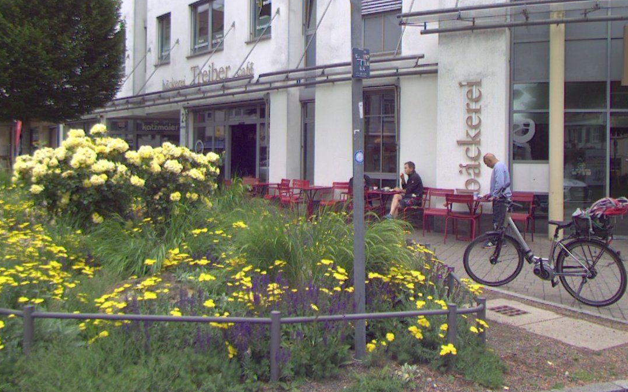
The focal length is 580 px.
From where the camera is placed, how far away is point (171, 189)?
706 cm

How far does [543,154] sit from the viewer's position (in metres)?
10.7

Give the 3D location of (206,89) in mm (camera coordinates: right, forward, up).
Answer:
(-3216, 16958, 3055)

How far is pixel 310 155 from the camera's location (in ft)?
44.8

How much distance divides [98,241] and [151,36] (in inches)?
608

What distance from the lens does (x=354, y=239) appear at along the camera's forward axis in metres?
4.63

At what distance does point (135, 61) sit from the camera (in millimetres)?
21118

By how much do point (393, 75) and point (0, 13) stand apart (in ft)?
29.8

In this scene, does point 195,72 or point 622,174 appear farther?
point 622,174

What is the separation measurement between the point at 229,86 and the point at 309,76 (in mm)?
3458

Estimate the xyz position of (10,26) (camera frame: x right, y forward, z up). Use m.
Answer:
(-6.92, 12.74, 3.70)

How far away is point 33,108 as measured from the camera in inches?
569

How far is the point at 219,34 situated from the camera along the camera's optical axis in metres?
16.3

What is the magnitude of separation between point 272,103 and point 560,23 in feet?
23.1

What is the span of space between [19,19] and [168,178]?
27.6 feet

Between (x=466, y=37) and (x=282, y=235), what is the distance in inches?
294

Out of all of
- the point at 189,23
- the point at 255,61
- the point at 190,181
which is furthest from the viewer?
the point at 189,23

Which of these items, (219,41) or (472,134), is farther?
(219,41)

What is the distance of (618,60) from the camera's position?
391 inches

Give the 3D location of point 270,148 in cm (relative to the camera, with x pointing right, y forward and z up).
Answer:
(-113, 1480, 119)

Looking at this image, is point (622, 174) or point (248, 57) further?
point (622, 174)

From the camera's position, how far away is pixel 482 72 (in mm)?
10852

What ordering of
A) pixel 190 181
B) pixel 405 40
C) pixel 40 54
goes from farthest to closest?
pixel 40 54, pixel 405 40, pixel 190 181
